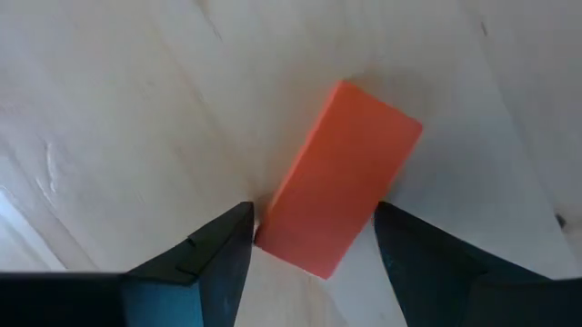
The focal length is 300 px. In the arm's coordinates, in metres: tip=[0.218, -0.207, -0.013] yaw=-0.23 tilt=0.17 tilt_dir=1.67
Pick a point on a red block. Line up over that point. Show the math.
Red block: pixel (341, 177)
Going straight down, the gripper lands at: (320, 217)
Error right in the picture ≈ 0.006 m
Error up in the picture ≈ 0.017 m
Picture right, in the arm's axes = (cos(yaw), sin(yaw)) = (cos(-0.23), sin(-0.23)) = (0.974, -0.228)
Picture up, in the arm's axes = (-sin(yaw), cos(yaw)) = (0.228, 0.974)
Move = error right · picture right + error up · picture up = 0.006 · (0.974, -0.228) + 0.017 · (0.228, 0.974) = (0.010, 0.015) m
Goal = tip + move = (0.218, -0.207) + (0.010, 0.015) = (0.228, -0.192) m
Length of the move = √(0.010² + 0.015²) = 0.018 m
Lined up before the move (within 0.02 m)? 0.018 < 0.02, so yes
